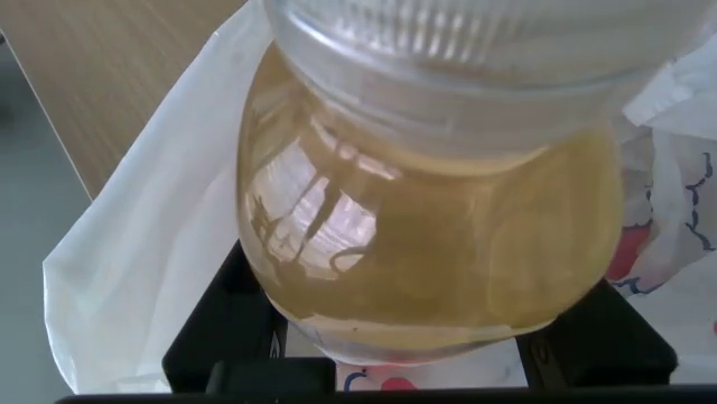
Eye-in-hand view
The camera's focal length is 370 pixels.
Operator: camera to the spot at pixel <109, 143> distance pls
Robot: ~0.290 m.
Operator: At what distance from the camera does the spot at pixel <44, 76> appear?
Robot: ~0.343 m.
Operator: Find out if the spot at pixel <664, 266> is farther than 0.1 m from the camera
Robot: Yep.
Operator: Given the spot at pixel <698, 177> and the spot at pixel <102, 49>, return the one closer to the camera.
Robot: The spot at pixel <698, 177>.
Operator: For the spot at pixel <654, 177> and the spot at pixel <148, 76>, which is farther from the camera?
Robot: The spot at pixel <148, 76>.
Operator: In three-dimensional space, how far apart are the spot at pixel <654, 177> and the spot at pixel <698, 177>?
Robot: ~0.017 m.
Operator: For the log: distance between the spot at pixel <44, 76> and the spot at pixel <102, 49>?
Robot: ~0.057 m.
